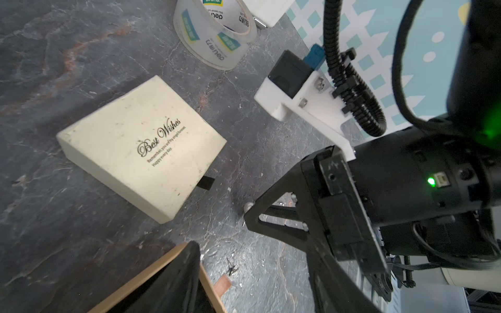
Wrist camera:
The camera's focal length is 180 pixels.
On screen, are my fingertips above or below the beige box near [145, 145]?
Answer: below
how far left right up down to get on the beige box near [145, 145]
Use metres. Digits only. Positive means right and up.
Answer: [-0.075, 0.037]
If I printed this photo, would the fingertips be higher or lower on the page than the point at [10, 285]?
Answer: higher
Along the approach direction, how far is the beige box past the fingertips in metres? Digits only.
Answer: 0.049
